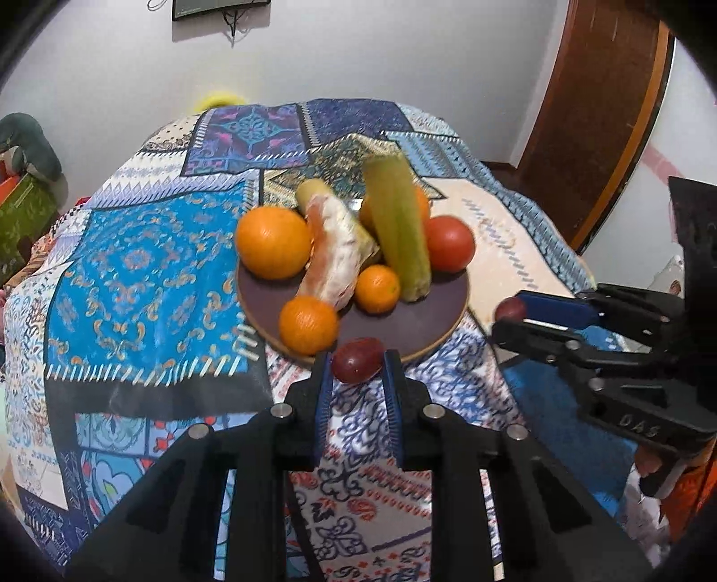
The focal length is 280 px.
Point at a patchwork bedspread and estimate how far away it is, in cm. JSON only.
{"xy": [130, 340], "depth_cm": 16.1}
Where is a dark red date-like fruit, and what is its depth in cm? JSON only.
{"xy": [357, 360], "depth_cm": 12.1}
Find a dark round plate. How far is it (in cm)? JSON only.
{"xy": [414, 328], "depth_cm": 20.1}
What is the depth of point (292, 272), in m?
0.21
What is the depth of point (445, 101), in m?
1.29
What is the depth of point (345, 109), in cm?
48.0
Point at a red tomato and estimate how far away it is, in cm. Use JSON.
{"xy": [449, 237], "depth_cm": 21.0}
